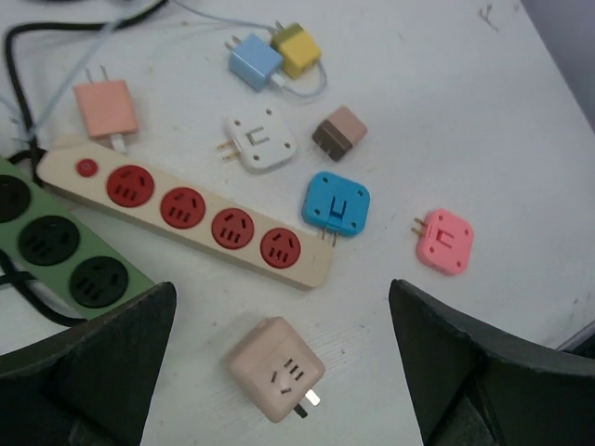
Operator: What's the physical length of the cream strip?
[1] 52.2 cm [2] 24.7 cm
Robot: 2
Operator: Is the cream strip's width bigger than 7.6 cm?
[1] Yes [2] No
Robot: 2
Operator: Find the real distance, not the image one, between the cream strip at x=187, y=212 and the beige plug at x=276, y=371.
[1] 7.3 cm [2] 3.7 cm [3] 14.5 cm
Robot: 3
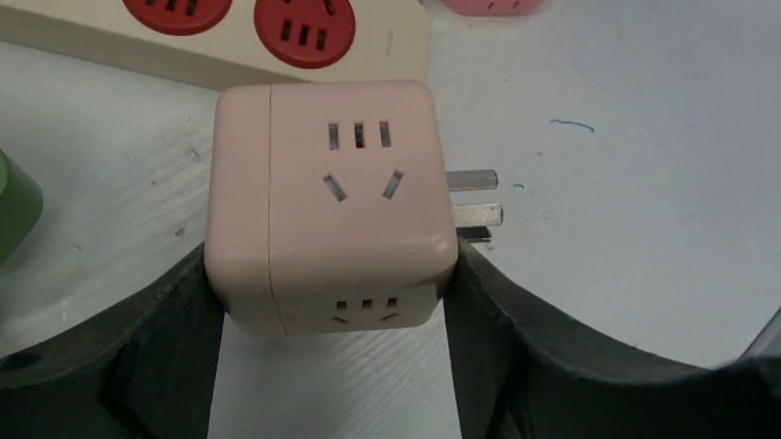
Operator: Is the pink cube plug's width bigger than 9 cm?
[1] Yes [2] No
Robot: 2
